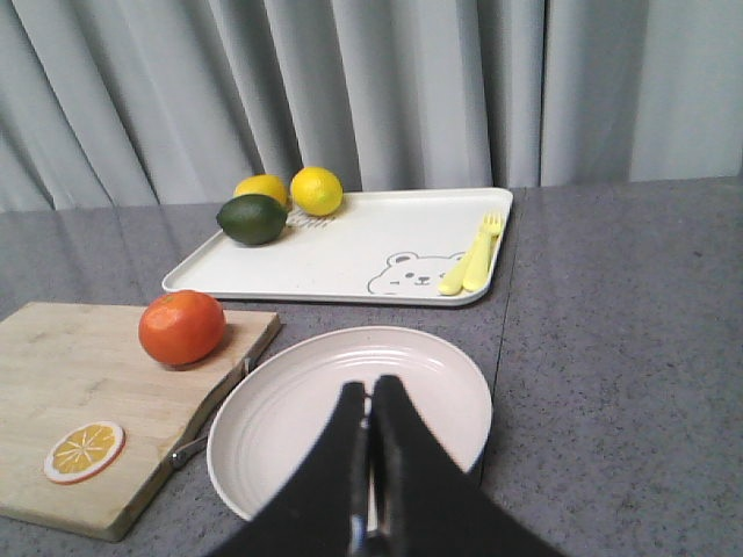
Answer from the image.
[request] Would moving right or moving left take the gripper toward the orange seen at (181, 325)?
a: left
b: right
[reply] a
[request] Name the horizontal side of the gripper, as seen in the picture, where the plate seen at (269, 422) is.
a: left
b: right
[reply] a
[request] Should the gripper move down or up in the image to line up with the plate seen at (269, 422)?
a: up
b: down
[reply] b
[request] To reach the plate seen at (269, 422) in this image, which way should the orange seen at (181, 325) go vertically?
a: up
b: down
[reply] b
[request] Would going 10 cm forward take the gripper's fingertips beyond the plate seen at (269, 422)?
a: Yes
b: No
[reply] b
